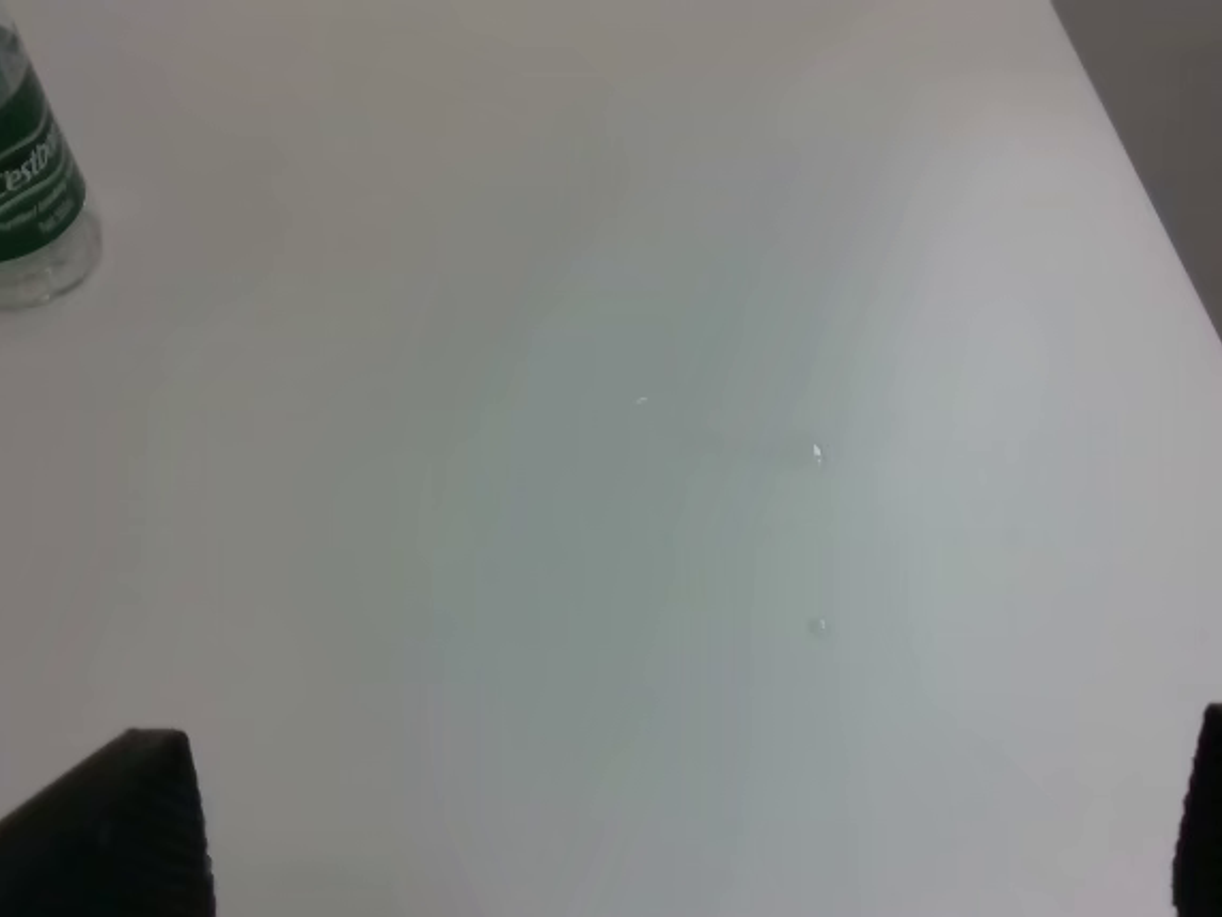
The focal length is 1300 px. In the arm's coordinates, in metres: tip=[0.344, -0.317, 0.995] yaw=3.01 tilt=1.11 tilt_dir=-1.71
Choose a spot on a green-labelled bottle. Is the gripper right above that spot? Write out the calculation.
Green-labelled bottle: pixel (24, 193)
Where the gripper would land: below the image
Offset right in the image ≈ -0.174 m
Offset up in the image ≈ 0.258 m
Image right, in the arm's axes = (cos(yaw), sin(yaw)) = (cos(3.01), sin(3.01)) = (-0.991, 0.131)
Image up, in the arm's axes = (-sin(yaw), cos(yaw)) = (-0.131, -0.991)
Move = offset right × image right + offset up × image up = -0.174 × (-0.991, 0.131) + 0.258 × (-0.131, -0.991) = (0.139, -0.278) m
Goal = tip + move = (0.344, -0.317) + (0.139, -0.278) = (0.483, -0.595) m
Distance to move = √(0.139² + (-0.278)²) = 0.311 m
Lined up (within 0.02 m)? 0.311 ≥ 0.02, so no
